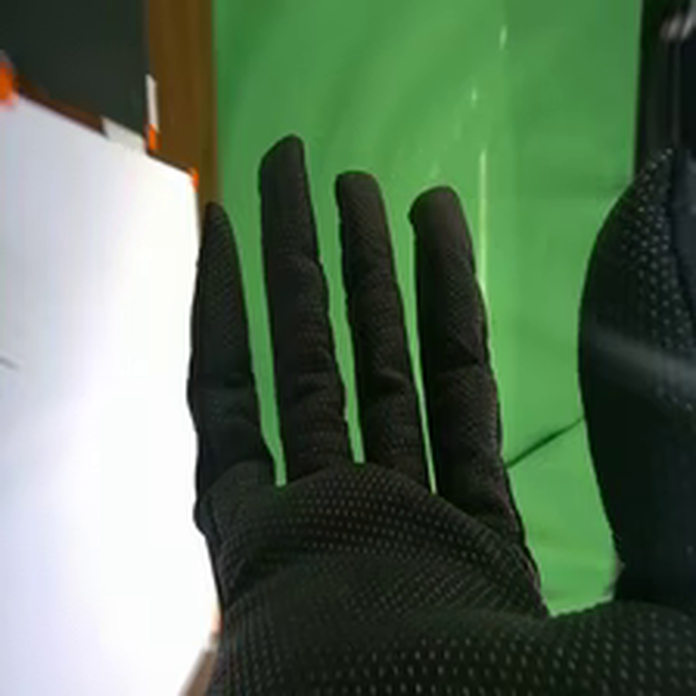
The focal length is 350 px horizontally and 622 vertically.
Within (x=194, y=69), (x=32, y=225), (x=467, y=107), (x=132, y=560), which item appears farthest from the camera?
(x=467, y=107)

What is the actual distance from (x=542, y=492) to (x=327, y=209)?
3.122 feet

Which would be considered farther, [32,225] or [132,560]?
[132,560]

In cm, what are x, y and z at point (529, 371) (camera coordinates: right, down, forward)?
(62.9, 5.1, 123.5)

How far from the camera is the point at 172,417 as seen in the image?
1.129 ft

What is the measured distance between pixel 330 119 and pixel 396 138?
0.226 meters

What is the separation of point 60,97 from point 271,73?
3.523 feet

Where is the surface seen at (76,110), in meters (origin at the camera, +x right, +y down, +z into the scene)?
(-0.194, -0.093, 0.245)

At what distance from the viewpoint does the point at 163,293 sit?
33.4 centimetres

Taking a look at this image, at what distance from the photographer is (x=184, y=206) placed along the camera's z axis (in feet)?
1.227

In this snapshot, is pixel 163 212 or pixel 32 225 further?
pixel 163 212

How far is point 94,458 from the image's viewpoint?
25.9 centimetres

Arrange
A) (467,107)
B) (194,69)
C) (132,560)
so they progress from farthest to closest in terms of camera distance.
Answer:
(467,107) → (194,69) → (132,560)

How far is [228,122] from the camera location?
1230 millimetres

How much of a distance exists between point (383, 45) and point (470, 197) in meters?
0.411

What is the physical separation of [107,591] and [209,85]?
341 mm

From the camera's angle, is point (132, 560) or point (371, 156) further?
point (371, 156)

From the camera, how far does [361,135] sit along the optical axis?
47.00 inches

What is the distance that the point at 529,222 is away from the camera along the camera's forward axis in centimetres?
117.9

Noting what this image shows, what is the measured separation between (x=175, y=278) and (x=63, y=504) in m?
0.155

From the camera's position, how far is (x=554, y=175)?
3.790ft

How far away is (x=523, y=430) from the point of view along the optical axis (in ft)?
4.106

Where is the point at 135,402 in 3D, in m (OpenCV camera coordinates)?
(-0.184, 0.027, 0.297)
